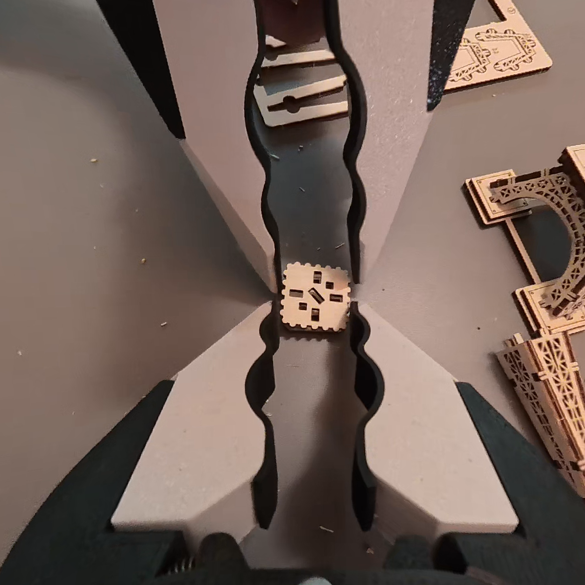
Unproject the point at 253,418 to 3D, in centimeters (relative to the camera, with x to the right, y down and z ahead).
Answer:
(-0.8, 2.8, 8.0)

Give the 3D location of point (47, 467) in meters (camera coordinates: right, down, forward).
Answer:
(-0.087, 0.064, 0.134)

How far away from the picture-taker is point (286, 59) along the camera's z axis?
215mm

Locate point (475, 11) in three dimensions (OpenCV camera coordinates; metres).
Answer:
(0.109, -0.161, 0.238)

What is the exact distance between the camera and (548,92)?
0.213m

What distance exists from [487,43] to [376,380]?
0.224 m

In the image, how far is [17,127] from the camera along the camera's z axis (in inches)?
7.77

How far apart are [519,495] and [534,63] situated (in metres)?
0.243

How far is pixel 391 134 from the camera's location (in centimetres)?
11.9

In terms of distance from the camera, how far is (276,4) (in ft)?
0.455

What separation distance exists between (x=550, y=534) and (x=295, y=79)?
8.72 inches

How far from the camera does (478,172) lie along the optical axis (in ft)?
0.625

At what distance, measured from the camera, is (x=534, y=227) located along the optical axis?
0.581 feet

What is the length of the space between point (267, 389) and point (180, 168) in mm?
126

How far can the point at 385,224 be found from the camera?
0.136 meters

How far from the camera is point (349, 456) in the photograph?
135mm
